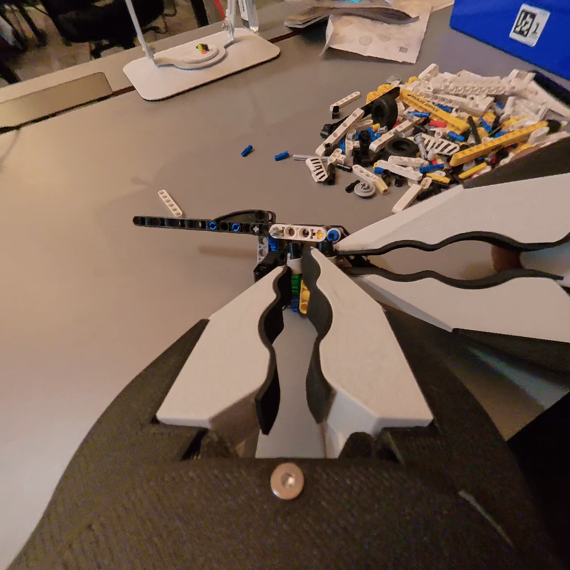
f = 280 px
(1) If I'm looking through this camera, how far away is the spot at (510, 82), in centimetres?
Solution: 29.5cm
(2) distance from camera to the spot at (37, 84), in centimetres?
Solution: 48.4cm
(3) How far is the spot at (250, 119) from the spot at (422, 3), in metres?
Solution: 0.413m
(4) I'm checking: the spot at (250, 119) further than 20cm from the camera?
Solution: yes
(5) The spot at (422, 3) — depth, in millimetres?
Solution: 481mm
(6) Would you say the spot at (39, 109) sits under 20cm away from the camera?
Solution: no
